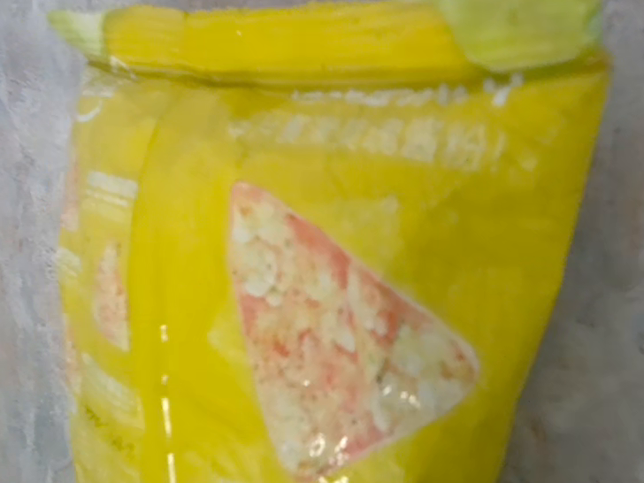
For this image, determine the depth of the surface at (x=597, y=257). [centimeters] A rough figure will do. about 8 centimeters
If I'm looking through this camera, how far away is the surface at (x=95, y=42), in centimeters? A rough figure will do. about 14 centimeters
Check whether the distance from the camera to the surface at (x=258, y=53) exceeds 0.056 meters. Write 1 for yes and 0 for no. 1
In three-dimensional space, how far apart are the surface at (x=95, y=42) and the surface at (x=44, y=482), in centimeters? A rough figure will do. about 18 centimeters
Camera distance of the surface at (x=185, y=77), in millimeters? about 118 millimeters
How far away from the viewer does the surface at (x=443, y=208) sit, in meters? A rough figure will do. about 0.08 meters
